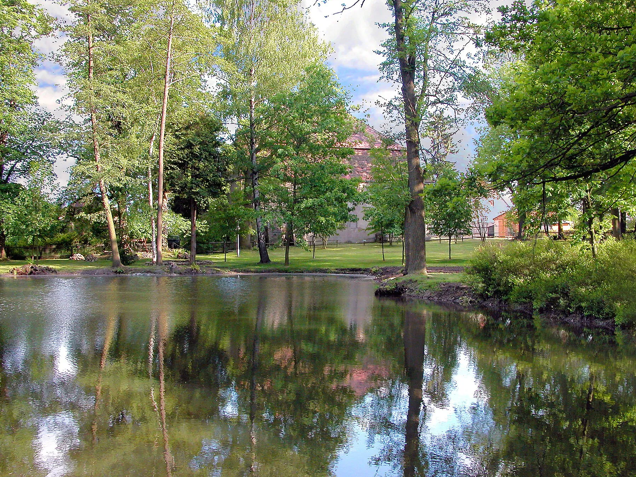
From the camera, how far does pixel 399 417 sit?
562 centimetres

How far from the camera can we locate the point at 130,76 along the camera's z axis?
38.2 m

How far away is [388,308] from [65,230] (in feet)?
121

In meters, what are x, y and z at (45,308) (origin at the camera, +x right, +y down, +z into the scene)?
(-7.59, 1.94, 14.33)

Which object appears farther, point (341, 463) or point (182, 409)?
point (182, 409)

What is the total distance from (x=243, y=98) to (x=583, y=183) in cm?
2568

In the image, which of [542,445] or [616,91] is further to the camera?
[616,91]

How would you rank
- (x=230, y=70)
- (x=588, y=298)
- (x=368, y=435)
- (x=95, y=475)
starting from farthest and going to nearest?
(x=230, y=70), (x=588, y=298), (x=368, y=435), (x=95, y=475)

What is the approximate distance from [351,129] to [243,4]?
12127mm

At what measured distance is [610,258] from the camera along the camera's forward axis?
11.9 metres

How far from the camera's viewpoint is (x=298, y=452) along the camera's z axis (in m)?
4.65

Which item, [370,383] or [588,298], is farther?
[588,298]

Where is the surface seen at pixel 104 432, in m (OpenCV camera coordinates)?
(-2.09, 1.90, 5.04)

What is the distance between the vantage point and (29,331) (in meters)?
10.7

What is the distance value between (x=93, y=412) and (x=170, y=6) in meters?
32.0

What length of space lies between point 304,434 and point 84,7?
32.5 metres

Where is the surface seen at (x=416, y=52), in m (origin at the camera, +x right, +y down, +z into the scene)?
(3.69, -7.00, 19.18)

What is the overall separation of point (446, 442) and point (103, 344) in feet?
21.9

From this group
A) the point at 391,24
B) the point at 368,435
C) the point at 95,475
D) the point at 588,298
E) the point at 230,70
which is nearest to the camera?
the point at 95,475

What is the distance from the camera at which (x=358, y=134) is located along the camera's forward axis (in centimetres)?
5506

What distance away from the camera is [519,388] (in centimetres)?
672

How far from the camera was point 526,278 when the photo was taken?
14.2m

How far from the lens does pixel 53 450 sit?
15.2ft
